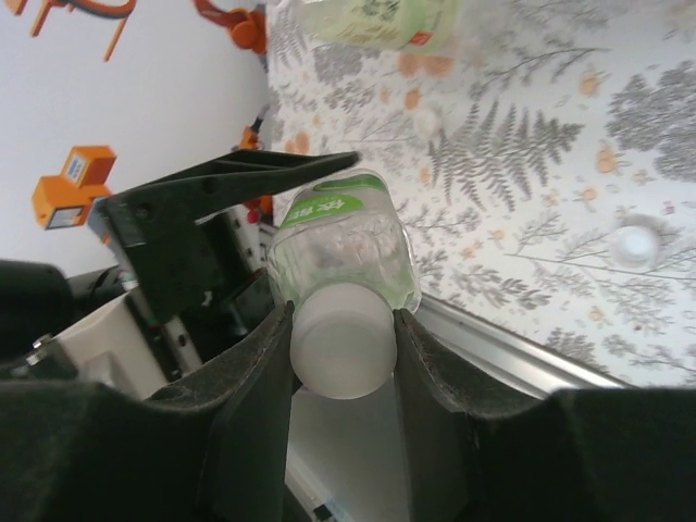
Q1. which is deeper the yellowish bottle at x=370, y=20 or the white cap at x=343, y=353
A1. The yellowish bottle, it's more distant.

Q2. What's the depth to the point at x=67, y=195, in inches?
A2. Roughly 24.4 in from the viewpoint.

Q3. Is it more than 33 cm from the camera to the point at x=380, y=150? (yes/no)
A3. yes

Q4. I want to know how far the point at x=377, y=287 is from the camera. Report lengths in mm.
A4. Roughly 155 mm from the viewpoint.

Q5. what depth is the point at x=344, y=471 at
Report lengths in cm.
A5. About 73.0 cm.

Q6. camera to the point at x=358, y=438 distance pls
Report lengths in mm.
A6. It's about 673 mm away.

